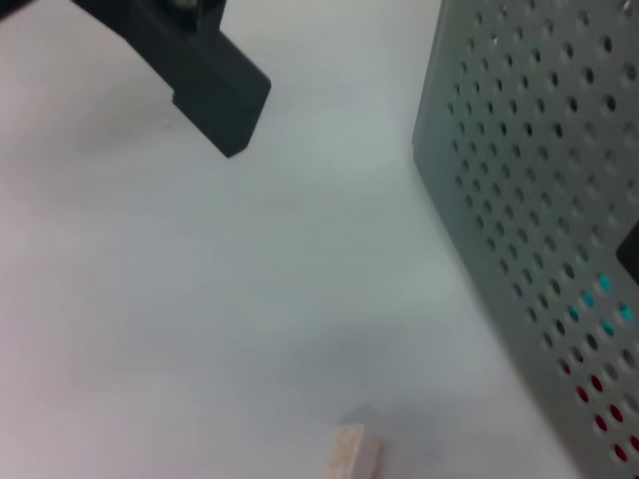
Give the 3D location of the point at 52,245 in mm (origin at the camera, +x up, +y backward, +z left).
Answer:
(-1, -261, 117)

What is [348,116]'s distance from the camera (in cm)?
31.3

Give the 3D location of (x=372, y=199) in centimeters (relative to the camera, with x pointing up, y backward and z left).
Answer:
(2.1, -28.5, -2.3)

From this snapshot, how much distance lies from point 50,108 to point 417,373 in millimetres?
218

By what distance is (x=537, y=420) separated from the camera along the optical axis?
0.231 metres

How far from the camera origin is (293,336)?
0.803ft

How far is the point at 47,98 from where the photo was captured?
30.6cm

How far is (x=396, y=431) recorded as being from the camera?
22.7cm

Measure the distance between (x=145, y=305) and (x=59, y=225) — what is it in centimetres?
5.7

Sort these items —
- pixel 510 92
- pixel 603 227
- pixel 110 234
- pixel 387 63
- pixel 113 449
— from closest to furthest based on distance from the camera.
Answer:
pixel 603 227, pixel 510 92, pixel 113 449, pixel 110 234, pixel 387 63

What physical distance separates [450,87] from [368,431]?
0.130m

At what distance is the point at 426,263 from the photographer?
0.267m

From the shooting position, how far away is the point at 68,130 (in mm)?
296

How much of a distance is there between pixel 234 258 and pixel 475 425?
0.392 ft

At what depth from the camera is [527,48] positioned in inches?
6.82

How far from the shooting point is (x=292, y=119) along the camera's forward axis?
1.014 ft

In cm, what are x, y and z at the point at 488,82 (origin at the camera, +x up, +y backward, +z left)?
(5.2, -19.7, -5.3)

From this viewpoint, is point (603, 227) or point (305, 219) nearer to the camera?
point (603, 227)

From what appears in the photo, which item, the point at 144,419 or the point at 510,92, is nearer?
the point at 510,92

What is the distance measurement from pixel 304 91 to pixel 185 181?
8.3 cm

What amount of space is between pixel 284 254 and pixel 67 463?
0.375 feet

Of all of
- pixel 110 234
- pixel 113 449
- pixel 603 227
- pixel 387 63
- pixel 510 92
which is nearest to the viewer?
pixel 603 227

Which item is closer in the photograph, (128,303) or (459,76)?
(459,76)
